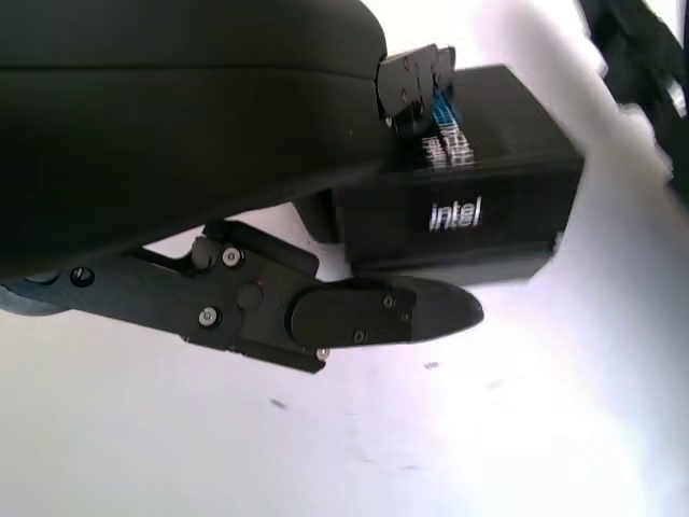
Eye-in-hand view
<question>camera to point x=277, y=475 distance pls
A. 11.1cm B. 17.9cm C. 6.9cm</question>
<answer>B</answer>
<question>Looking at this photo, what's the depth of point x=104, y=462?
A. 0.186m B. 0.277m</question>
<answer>A</answer>
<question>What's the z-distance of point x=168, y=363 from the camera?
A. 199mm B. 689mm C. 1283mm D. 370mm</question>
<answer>A</answer>
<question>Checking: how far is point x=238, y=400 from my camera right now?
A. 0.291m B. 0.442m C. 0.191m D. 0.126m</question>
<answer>C</answer>
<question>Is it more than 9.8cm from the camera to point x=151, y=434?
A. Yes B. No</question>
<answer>A</answer>
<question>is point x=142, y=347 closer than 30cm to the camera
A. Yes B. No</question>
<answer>A</answer>
